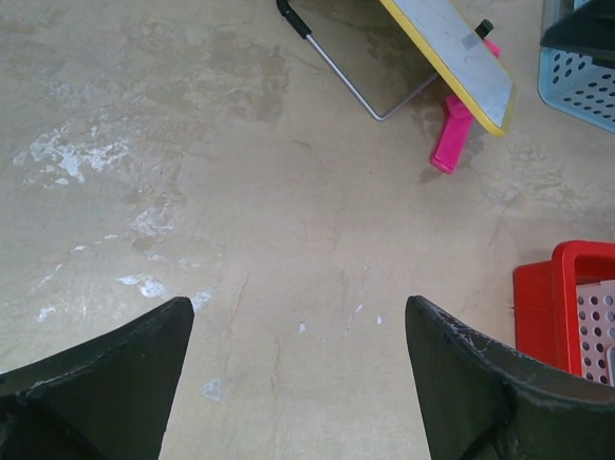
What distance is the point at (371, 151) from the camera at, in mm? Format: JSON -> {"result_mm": 392}
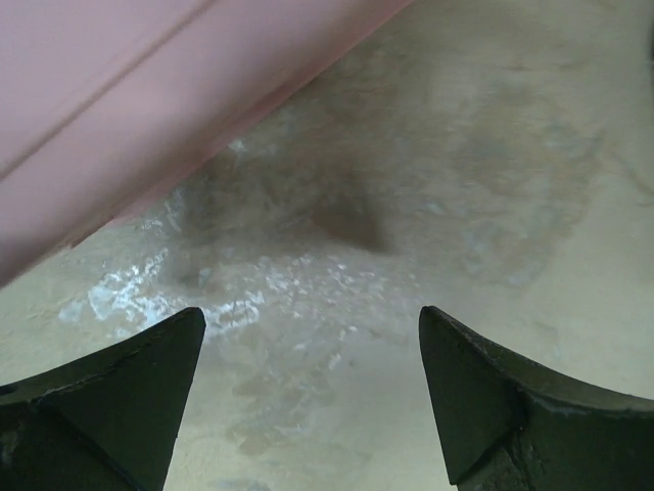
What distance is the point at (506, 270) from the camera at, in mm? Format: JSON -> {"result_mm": 185}
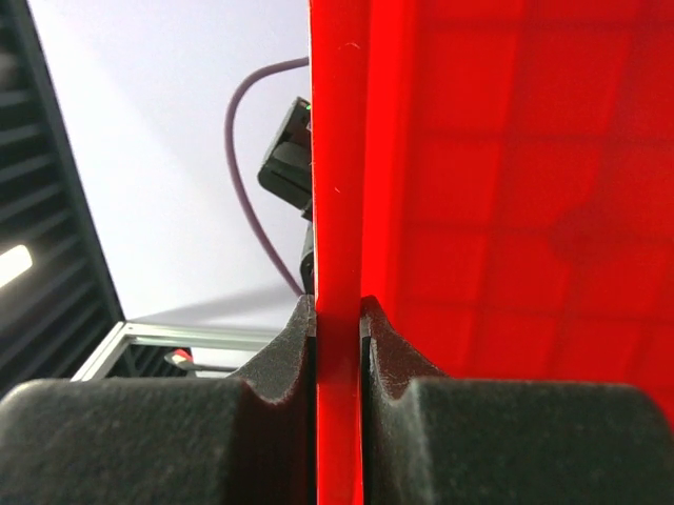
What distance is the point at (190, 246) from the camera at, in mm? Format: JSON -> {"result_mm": 763}
